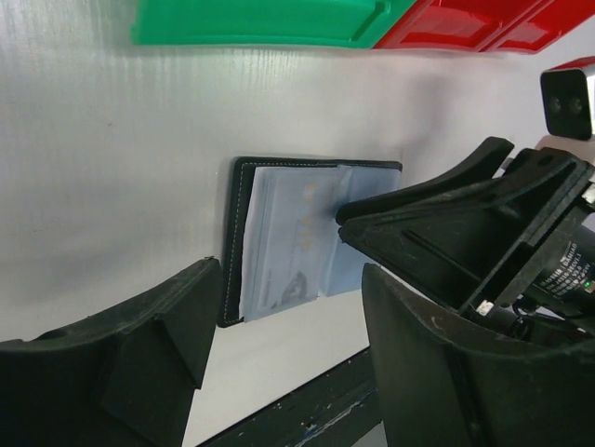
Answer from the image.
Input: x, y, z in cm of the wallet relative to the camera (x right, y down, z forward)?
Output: (-0.8, 0.0, 22.4)
